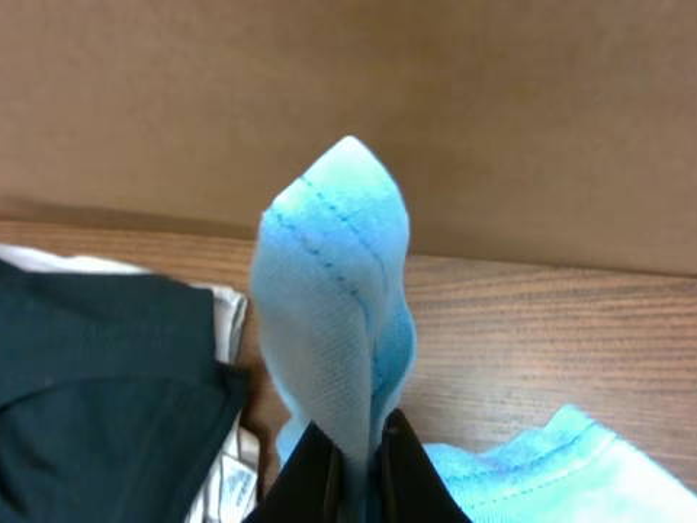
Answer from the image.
Q1. How far is the surface at (x=436, y=166) from where the picture was taken? Use centimetres. Number only.
A1. 20.6

Q2. What is the depth value of the surface at (x=431, y=414)? Use centimetres. Number only.
A2. 30.2

Q3. Now find how far the surface at (x=35, y=382) is from the surface at (x=431, y=414). Use centimetres. Number only.
A3. 21.8

Q4. Tell me the distance between the camera and the surface at (x=119, y=356). Use centimetres. Number only.
A4. 21.8

Q5. If you measured from the camera, how much farther would the surface at (x=35, y=382) be than the surface at (x=257, y=84)? Use centimetres. Number only.
A5. 4.9

Q6. Say whether the surface at (x=584, y=411) is located less than 21 cm from the camera that shot this.
A6. no

Q7. Checking: how far is the surface at (x=58, y=79) from my camera right now? Use centimetres. Number only.
A7. 17.9

